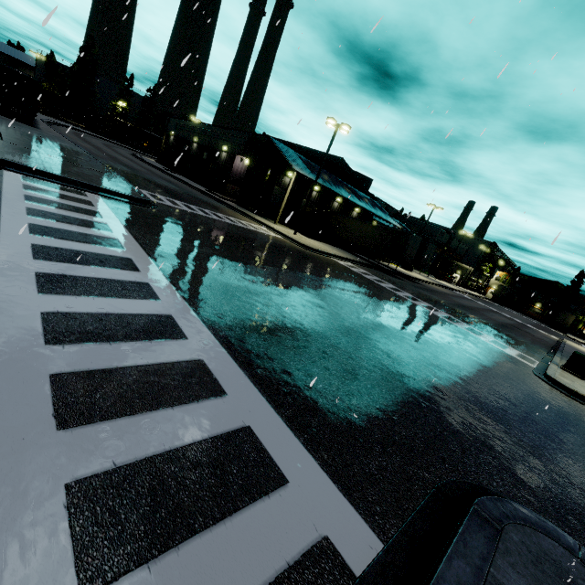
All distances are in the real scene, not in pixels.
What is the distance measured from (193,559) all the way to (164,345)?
115 inches

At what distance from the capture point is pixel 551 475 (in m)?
5.49

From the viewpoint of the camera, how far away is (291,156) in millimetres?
30547

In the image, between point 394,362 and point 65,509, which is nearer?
point 65,509

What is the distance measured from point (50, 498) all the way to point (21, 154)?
16055 millimetres

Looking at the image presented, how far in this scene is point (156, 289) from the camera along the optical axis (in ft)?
20.5

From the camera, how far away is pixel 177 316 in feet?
18.2

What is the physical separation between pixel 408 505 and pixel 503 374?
9.92 m

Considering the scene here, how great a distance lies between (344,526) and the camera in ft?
9.74

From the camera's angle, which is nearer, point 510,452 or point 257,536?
point 257,536

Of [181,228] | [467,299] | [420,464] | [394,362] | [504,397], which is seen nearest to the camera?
[420,464]

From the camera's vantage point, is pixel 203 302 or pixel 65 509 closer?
pixel 65 509

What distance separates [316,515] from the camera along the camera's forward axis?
2953 millimetres

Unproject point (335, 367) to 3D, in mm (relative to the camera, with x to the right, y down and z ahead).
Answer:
(888, 1576, 6113)

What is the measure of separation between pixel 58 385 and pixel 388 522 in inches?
154

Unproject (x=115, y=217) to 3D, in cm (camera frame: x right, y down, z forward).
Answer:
(-616, -263, 1020)

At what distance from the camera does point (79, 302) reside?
475cm

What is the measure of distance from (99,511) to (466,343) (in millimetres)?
14875

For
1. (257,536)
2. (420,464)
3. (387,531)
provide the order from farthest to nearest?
(420,464) → (387,531) → (257,536)

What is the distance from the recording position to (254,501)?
9.33 ft

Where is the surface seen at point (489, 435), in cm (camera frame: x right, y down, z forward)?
(405, 294, 601)

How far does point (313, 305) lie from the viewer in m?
9.64

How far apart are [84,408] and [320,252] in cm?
2133
